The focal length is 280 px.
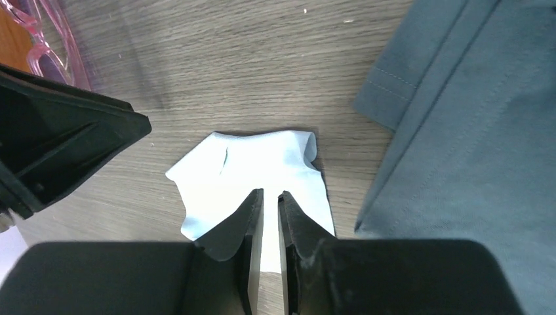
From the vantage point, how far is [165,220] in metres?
0.272

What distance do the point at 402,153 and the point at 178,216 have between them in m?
0.200

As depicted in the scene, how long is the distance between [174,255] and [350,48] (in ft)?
0.411

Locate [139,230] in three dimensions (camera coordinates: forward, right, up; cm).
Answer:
(30.7, -14.6, -7.6)

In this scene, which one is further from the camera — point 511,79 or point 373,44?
point 373,44

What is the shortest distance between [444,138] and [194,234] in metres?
0.194

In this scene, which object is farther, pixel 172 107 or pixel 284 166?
pixel 172 107

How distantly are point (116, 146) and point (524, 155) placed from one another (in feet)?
0.684

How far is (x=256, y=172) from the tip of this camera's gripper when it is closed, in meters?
0.037

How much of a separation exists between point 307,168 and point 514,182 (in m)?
0.094

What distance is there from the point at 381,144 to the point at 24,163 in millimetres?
177

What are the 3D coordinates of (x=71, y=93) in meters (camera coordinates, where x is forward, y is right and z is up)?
(0.170, -0.123, 0.041)

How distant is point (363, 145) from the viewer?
0.146 metres

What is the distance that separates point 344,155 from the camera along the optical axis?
0.154m

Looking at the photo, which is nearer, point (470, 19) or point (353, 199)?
point (470, 19)

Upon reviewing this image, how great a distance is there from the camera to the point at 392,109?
12.9 cm

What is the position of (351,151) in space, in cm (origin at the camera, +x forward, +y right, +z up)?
(15.1, 4.1, 0.5)

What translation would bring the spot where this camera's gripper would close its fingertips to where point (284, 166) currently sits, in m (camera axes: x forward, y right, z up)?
(0.022, 0.009, 0.015)

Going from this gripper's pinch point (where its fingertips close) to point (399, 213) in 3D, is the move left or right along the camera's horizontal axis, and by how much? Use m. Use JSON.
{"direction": "right", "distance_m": 0.068}

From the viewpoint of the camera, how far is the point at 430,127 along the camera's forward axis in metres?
0.121

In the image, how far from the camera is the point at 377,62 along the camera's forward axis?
0.124 metres

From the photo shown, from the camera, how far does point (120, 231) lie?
13.11 inches

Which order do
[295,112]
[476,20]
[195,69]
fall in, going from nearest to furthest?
[476,20] → [295,112] → [195,69]

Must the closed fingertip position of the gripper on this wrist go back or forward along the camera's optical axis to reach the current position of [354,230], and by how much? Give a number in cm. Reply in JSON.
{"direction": "forward", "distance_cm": 2.0}

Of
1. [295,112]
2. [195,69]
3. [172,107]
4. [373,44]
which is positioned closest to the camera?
[373,44]

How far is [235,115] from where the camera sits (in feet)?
0.589

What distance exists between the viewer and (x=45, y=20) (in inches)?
9.44
